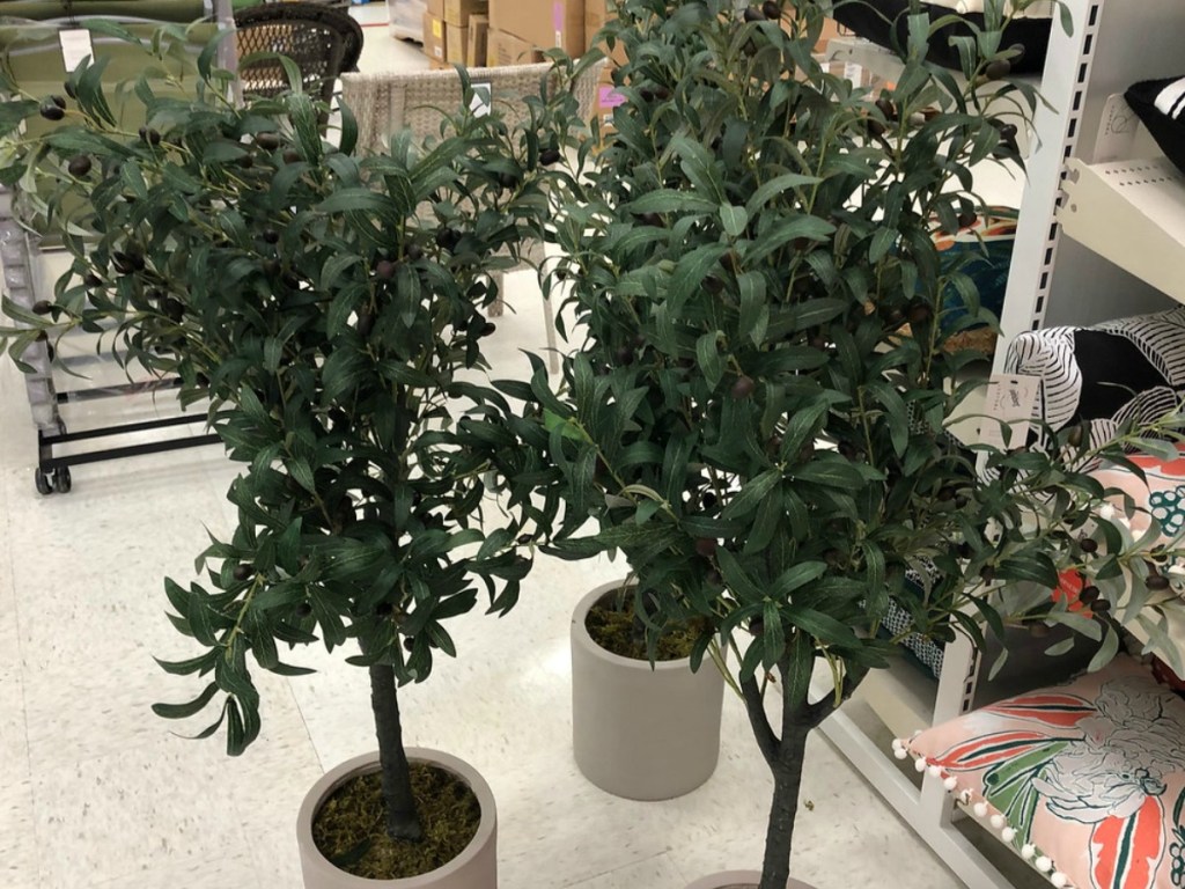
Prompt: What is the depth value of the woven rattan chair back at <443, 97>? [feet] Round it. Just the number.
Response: 12

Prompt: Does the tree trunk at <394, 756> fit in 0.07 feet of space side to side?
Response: no

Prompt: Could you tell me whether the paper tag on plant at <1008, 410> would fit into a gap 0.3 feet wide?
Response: yes

